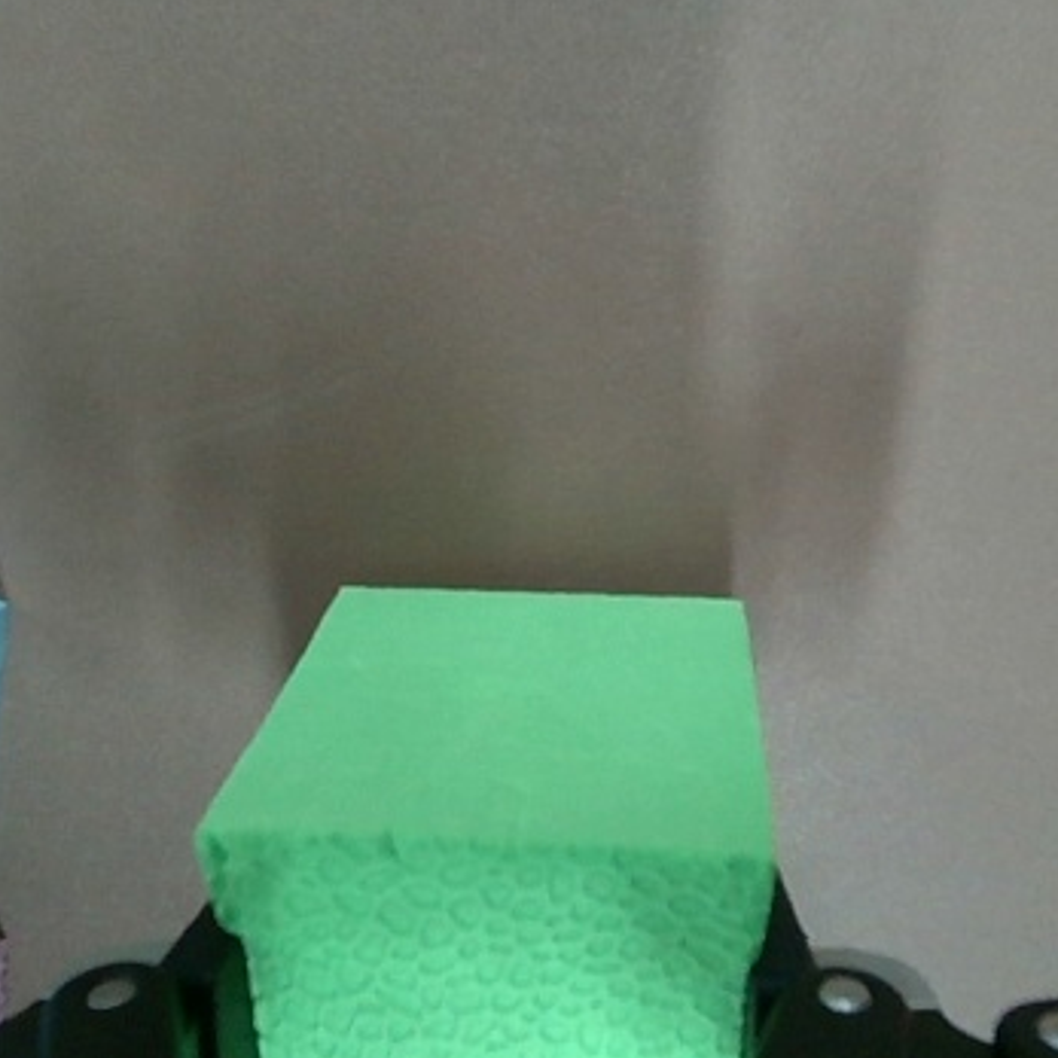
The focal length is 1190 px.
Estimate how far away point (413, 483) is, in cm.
17.6
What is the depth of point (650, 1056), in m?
0.12
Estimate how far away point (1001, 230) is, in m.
0.17
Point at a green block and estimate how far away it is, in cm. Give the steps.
Pixel: (486, 849)
Opposite edges: (214, 894), (769, 894)
Apparent span = 769 - 214 = 555 px
Real span ~ 5.6 cm
Depth = focal length * real span / apparent span = 1190 * 5.6 / 555 = 12.0 cm
